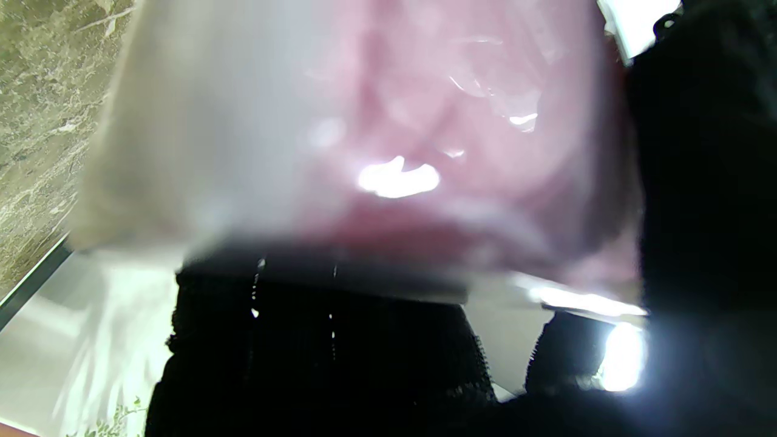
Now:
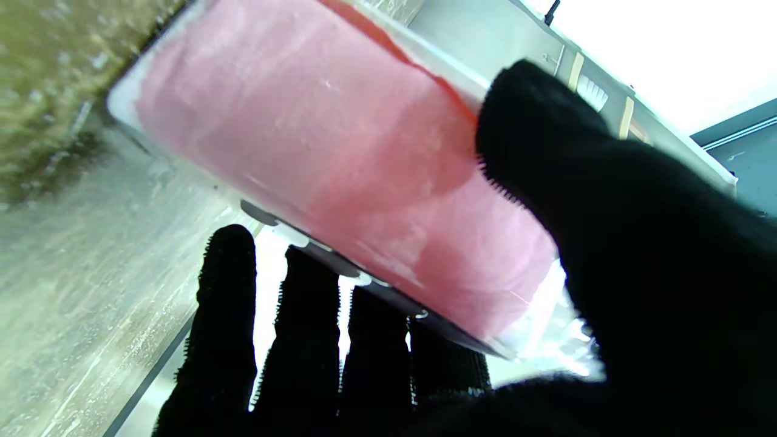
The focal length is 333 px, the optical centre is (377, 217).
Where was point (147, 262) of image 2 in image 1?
out of view
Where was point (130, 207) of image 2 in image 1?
out of view
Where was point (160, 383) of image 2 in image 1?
[38, 302]
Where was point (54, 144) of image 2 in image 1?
out of view
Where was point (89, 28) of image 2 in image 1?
out of view
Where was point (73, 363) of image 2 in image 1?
out of view
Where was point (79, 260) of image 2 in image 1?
out of view
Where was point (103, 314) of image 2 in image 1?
out of view
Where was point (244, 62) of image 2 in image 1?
out of view
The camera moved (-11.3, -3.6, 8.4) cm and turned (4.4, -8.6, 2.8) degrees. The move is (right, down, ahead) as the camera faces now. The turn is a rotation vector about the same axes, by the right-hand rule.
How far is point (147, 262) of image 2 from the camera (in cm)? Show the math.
In image 1: out of view, so can't triangulate
Depth ~ 14.8 cm
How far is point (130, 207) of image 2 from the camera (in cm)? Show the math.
In image 1: out of view, so can't triangulate
Depth ~ 10.5 cm
